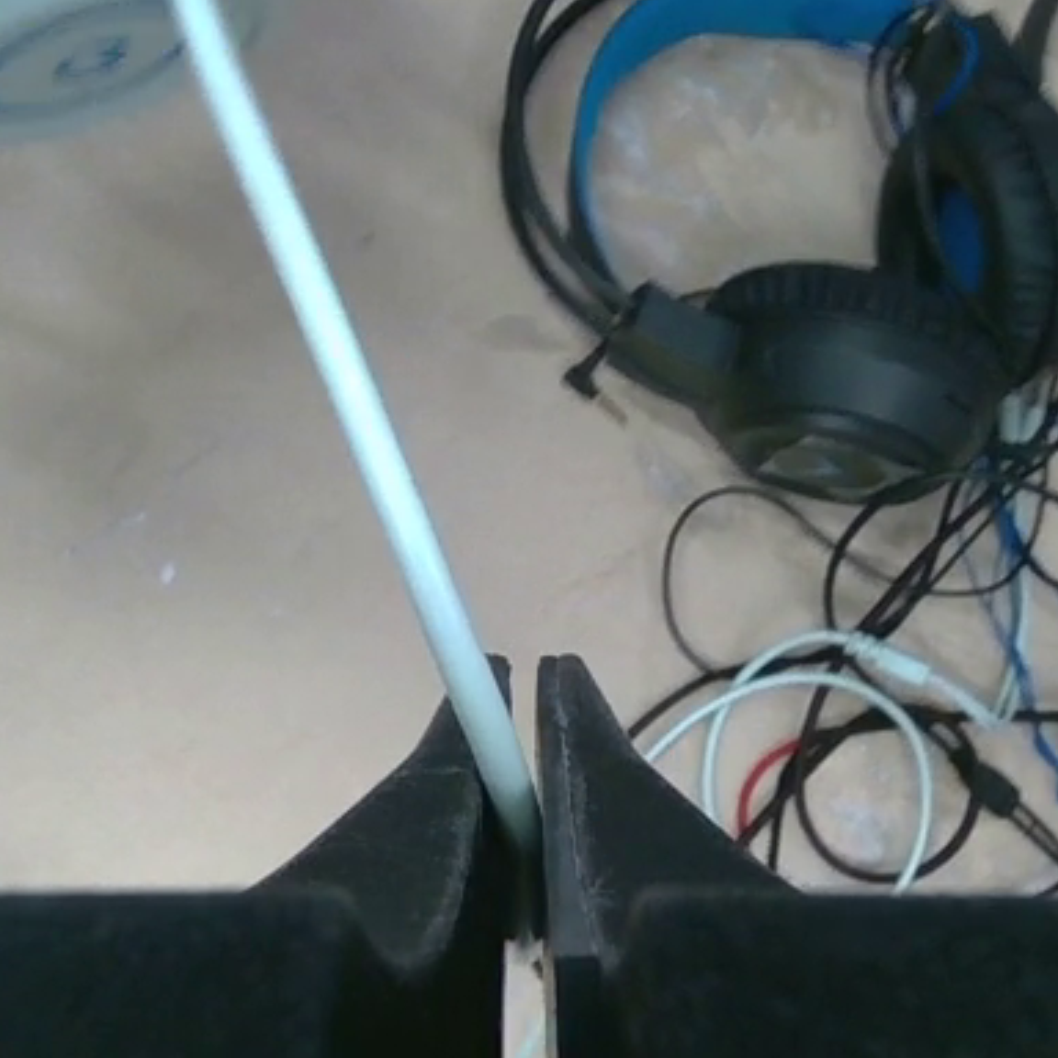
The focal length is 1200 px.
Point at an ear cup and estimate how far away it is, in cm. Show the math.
Position in the image: (852, 411)
Edge pixels: (731, 374), (1000, 394)
Size in pixels = sqrt((1000 - 731)**2 + (394 - 374)**2) = 270 px
Actual size ~ 8.7 cm
Depth = focal length * actual size / size in pixels = 1200 * 8.7 / 270 = 38.7 cm
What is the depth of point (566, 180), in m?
0.446
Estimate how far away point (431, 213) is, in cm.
43.6
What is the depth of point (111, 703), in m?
0.408
